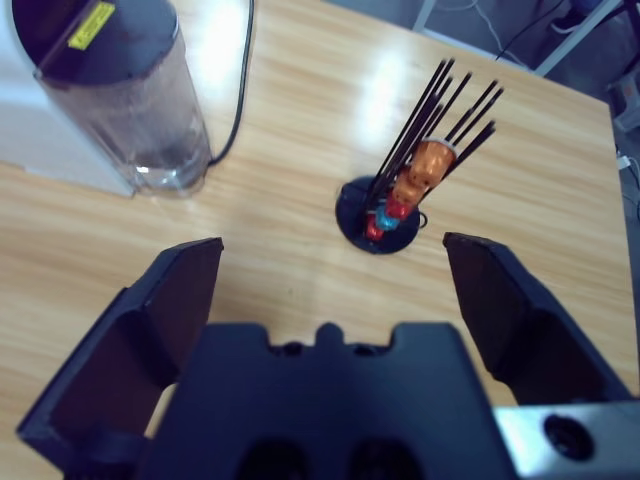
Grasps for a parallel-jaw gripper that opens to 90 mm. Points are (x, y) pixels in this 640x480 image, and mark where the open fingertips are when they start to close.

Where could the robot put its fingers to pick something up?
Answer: [[408, 102], [485, 158]]

